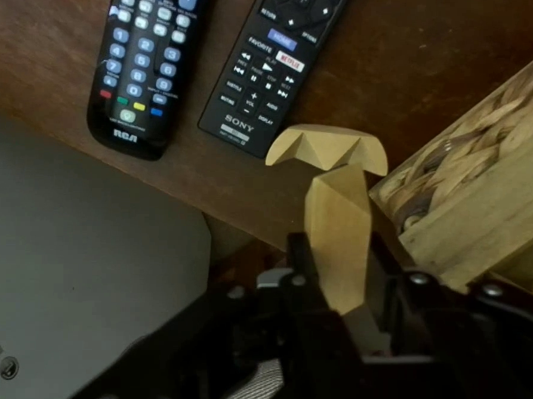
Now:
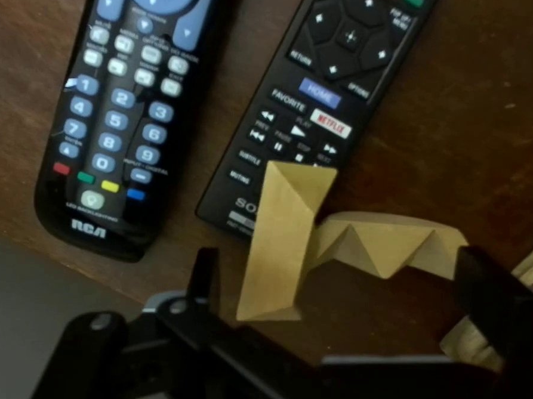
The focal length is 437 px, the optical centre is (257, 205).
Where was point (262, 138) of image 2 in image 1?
[242, 72]
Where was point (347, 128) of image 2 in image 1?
[301, 64]
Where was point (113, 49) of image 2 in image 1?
[138, 10]
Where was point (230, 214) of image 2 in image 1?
[221, 126]
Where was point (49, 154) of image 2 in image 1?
[96, 84]
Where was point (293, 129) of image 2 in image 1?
[264, 66]
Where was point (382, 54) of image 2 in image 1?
[325, 11]
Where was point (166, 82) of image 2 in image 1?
[175, 33]
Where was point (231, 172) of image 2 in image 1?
[222, 96]
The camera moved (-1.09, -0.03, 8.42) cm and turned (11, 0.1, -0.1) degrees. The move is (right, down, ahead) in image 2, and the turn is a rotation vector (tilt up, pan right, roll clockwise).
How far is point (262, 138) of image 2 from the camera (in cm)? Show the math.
In image 1: (242, 72)
Lens distortion: small
Without the rotation = (242, 72) rotated by (-11, -0.1, 0.1) degrees = (242, 160)
Shift in y = 160 - 138 = 22 px
Pixels from centre = 160 - 205 = -45 px
Depth = (focal length * move down - pixels from centre * move ahead) / shift = (437 * (-0.03) - (-45) * 8.42) / 22 = (-13.11 - (-378.9)) / 22 = 365.79 / 22 = 16.6 cm
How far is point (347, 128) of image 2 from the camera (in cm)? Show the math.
In image 1: (301, 64)
Lens distortion: small
Without the rotation = (301, 64) rotated by (-11, -0.1, 0.1) degrees = (299, 152)
Shift in x = 299 - 347 = -48 px
Pixels from centre = 299 - 257 = 42 px
Depth = (focal length * move right - pixels from centre * move ahead) / shift = (437 * (-1.09) - 42 * 8.42) / (-48) = (-476.33 - 353.64) / (-48) = -829.97 / (-48) = 17.3 cm
